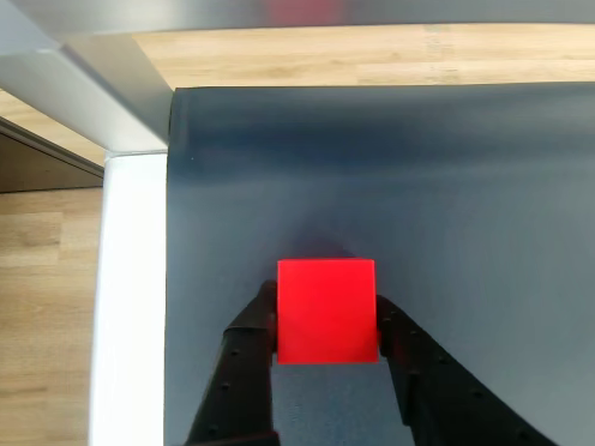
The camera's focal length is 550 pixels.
Q: distance between pixel (x=516, y=276) and pixel (x=500, y=164) in millimetres? A rough figure will do. Answer: 48
Where along the depth axis is pixel (x=527, y=337), counting from the camera in millimetres? A rough figure will do. Answer: 203
How far away does pixel (x=503, y=199) sit from the point where this was shot in millimetres? A rough figure will do. Answer: 217
